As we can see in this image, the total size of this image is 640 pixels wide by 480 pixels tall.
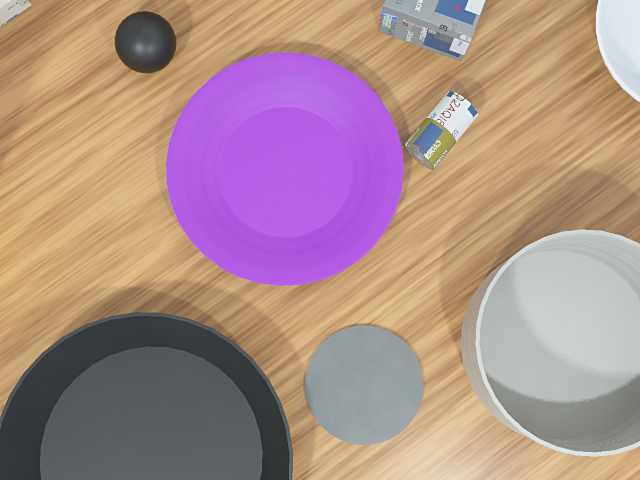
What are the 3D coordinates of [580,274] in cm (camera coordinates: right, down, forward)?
(22.3, 2.9, 81.9)

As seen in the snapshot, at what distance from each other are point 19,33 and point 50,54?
34 millimetres

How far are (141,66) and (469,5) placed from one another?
0.279 metres

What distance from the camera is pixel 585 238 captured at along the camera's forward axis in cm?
75.3

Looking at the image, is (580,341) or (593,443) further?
(580,341)

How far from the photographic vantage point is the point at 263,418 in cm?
79.2

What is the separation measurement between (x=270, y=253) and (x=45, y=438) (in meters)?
0.243

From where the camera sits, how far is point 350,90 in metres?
0.827

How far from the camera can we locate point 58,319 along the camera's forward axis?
81.9 centimetres

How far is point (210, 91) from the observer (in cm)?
82.5

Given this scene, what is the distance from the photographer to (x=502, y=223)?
82.9 centimetres

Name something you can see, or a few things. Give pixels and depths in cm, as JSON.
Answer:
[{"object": "ball", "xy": [145, 42], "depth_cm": 79.8}, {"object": "coaster", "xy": [364, 385], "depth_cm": 80.8}]

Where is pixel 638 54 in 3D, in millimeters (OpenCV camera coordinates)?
(280, -163, 844)

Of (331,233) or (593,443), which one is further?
(331,233)

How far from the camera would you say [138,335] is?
2.615ft

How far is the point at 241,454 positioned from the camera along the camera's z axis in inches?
31.51

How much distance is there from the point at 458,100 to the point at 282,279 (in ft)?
0.695
